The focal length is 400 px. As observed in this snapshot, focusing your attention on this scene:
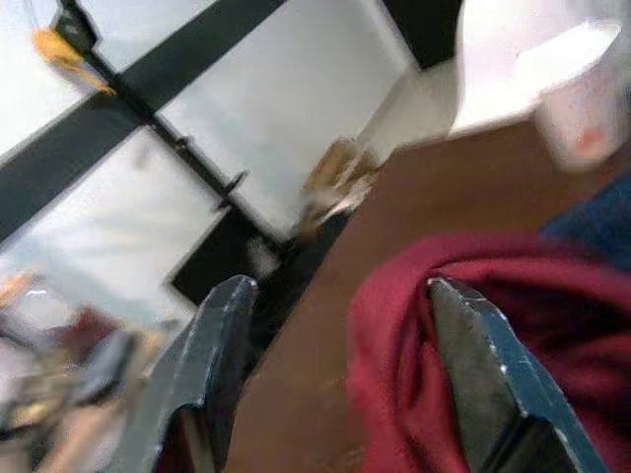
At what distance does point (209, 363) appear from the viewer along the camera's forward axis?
0.236 ft

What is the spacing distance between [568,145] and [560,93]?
0.234 ft

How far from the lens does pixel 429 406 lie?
0.10m

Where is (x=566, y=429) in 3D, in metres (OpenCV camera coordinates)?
(0.039, 0.030, 0.062)

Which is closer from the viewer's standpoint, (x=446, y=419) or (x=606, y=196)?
(x=446, y=419)

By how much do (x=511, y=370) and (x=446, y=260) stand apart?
54mm

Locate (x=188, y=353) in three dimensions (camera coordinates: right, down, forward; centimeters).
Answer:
(-2.4, 2.2, 7.4)

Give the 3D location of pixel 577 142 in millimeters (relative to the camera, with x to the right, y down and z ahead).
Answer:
(298, -105, 452)

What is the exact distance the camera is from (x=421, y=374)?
0.10 m

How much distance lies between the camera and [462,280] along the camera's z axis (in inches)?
4.52

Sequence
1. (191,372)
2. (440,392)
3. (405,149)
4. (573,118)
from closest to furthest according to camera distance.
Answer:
(191,372) < (440,392) < (573,118) < (405,149)

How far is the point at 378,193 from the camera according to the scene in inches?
28.84

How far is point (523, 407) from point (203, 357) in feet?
0.18

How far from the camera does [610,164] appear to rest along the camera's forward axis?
434 millimetres

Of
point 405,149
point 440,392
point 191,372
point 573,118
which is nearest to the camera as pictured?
point 191,372

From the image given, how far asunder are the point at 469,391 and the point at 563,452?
0.02m

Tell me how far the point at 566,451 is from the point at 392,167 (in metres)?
0.74

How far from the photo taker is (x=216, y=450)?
0.07 m

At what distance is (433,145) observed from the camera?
2.426 feet

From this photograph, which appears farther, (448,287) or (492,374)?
(448,287)

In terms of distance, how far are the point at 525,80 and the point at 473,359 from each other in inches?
17.74

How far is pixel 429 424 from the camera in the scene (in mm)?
94

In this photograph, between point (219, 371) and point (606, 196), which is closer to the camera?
point (219, 371)
